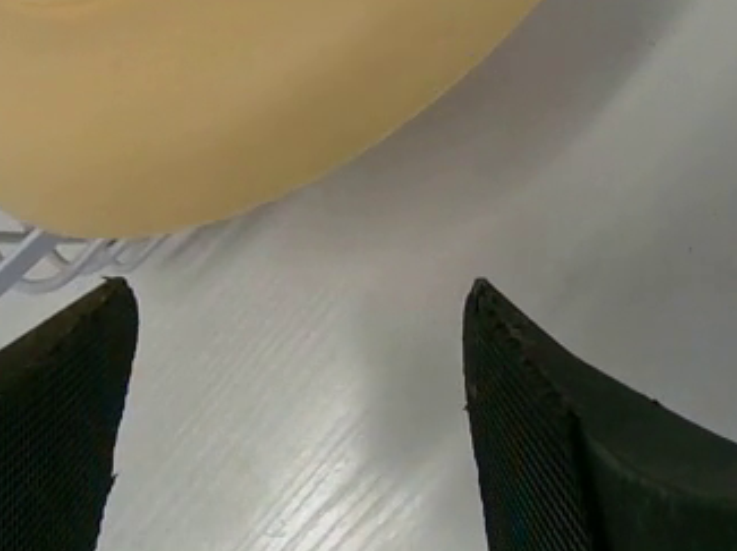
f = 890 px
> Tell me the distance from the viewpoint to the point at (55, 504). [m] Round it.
0.11 m
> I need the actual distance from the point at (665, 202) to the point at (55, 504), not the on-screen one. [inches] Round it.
9 in
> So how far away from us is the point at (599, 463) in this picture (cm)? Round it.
8 cm
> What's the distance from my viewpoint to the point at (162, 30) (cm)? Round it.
16 cm
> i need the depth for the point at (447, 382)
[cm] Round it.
29 cm
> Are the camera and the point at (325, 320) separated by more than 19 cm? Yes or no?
yes
